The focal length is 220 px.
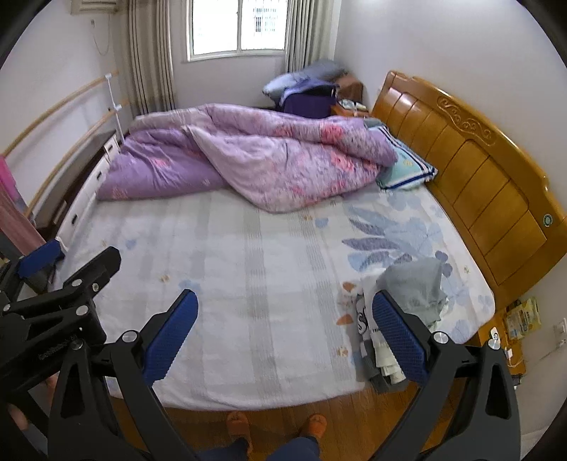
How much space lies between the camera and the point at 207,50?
210.4cm

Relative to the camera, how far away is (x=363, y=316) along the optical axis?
0.61 m

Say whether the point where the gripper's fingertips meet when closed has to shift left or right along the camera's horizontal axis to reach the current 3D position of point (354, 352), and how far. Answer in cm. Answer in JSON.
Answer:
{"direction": "right", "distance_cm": 22.1}

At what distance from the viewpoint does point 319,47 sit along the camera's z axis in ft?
7.07

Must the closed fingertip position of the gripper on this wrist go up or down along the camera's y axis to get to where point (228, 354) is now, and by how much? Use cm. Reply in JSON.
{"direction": "down", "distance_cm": 32.2}

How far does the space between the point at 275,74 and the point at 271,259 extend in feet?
9.46

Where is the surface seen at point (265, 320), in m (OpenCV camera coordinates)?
(-0.052, 0.273, 0.641)

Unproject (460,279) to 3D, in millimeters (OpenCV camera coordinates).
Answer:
(810, 215, 740)

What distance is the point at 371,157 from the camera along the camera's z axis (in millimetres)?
951

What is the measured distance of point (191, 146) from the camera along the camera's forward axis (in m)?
1.04

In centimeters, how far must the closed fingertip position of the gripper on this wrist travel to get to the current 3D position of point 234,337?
56.3

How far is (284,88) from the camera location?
6.614 feet

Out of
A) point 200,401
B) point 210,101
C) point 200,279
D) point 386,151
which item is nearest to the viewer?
point 200,401

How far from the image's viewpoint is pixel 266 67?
2.40 metres

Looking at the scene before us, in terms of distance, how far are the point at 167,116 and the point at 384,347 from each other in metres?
1.66

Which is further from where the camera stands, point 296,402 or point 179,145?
point 179,145

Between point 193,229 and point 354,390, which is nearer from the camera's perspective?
point 354,390

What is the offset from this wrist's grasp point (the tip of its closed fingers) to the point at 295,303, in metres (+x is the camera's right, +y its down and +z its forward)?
(0.041, 0.194, 0.554)

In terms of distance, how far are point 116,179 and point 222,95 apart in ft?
7.84

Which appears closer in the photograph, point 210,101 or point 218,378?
point 218,378

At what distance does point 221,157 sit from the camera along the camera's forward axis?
0.93 m

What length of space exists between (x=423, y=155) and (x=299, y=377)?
136.6cm

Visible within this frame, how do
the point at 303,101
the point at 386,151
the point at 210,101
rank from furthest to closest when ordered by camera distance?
the point at 210,101
the point at 303,101
the point at 386,151

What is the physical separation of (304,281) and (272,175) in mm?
481

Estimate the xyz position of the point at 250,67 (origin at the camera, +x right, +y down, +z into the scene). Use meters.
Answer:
(-0.445, -2.260, 2.377)

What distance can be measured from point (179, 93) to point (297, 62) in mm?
1707

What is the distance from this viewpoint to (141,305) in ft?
2.01
